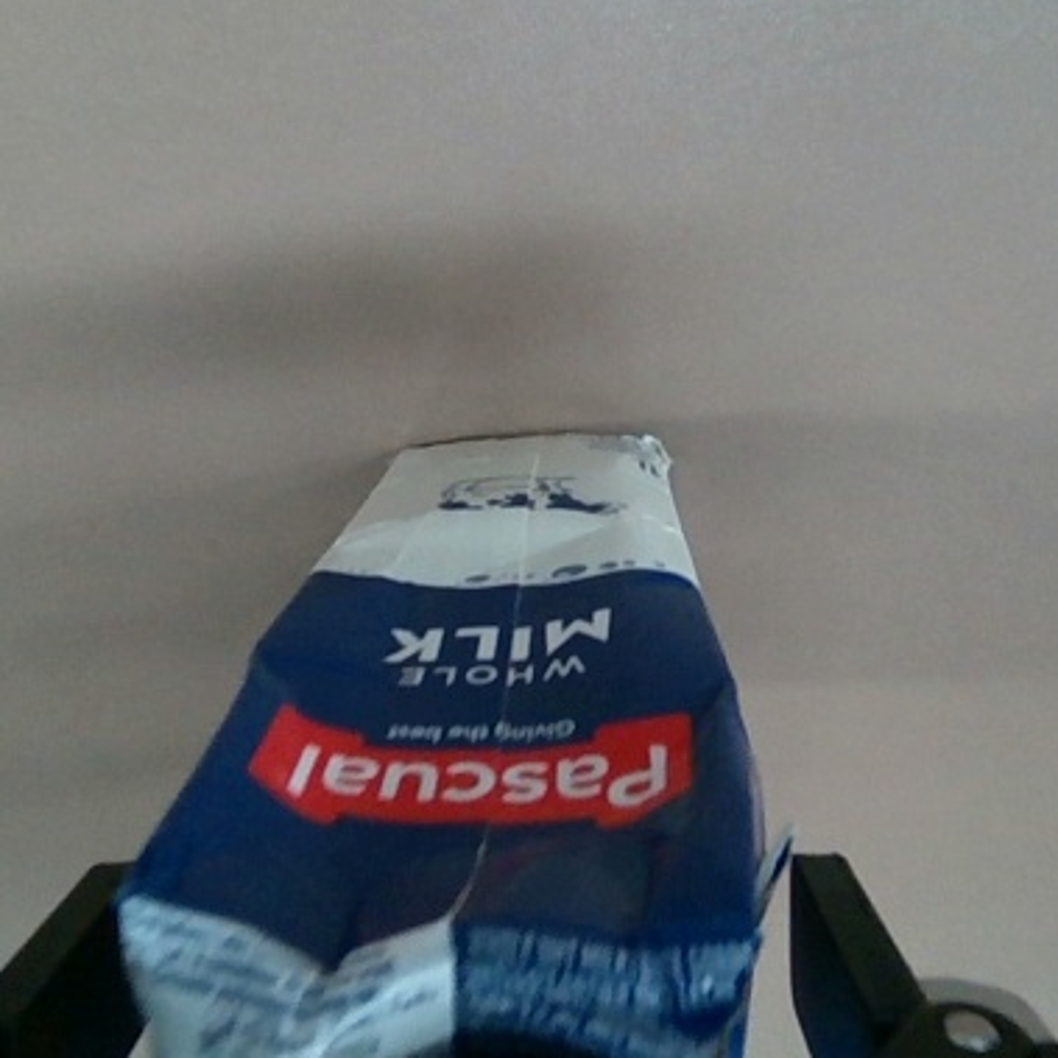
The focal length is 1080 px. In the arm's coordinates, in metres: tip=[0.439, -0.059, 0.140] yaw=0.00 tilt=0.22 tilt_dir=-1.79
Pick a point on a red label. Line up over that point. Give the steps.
Red label: at (612, 777)
Going straight down, the gripper lands at: (522, 527)
Error right in the image ~ 0.020 m
Error up in the image ~ 0.032 m, after correcting for the viewing angle (in raw pixels, the point is below the landing spot)
Image right, in the arm's axes = (cos(yaw), sin(yaw)) = (cos(0.00), sin(0.00)) = (1.000, 0.000)
Image up, in the arm's axes = (-sin(yaw), cos(yaw)) = (0.000, 1.000)
Move = error right * image right + error up * image up = 0.020 * (1.000, 0.000) + 0.032 * (0.000, 1.000) = (0.020, 0.032) m
New position = tip + move = (0.439, -0.059) + (0.020, 0.032) = (0.459, -0.027) m
Distance to move = sqrt(0.020**2 + 0.032**2) = 0.038 m
Already lined up (within 0.02 m)? 0.038 >= 0.02, so no
